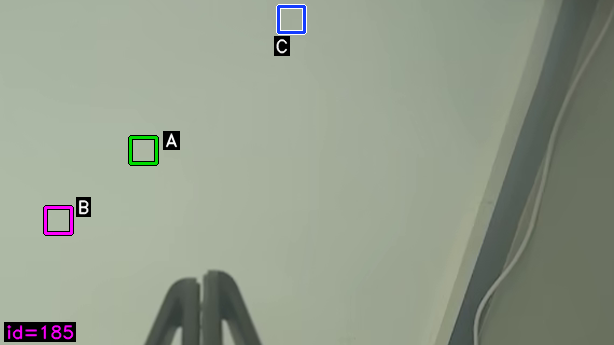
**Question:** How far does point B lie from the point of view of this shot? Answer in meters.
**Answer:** Close to 0.645 metres.

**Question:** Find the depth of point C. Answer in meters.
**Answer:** It's roughly 0.654 metres from the lens.

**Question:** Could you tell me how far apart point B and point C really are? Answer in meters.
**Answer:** 0.382 metres

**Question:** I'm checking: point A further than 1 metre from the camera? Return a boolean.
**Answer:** false

